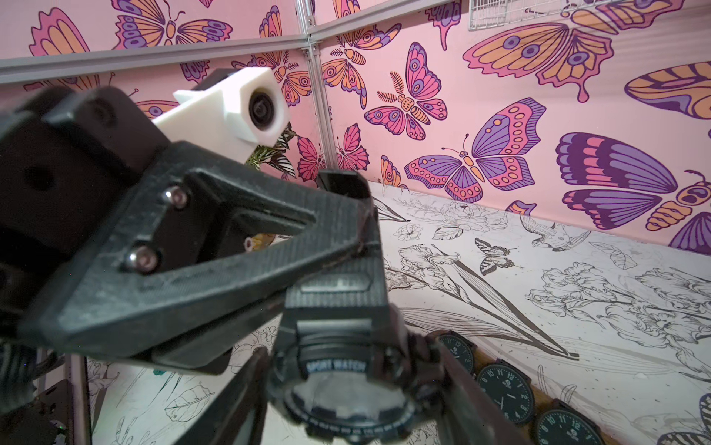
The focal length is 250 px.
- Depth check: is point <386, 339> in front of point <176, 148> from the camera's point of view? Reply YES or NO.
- YES
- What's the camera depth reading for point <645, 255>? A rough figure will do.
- roughly 39 cm
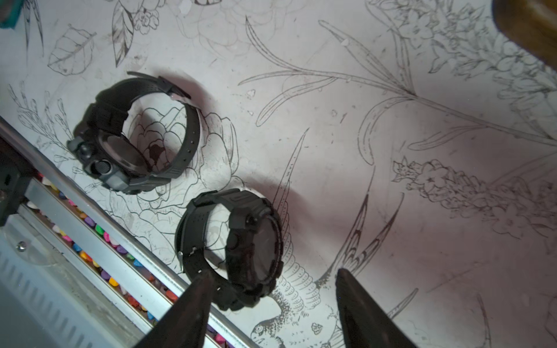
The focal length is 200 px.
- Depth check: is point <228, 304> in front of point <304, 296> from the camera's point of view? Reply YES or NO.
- YES
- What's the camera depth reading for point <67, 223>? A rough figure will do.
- roughly 19 cm
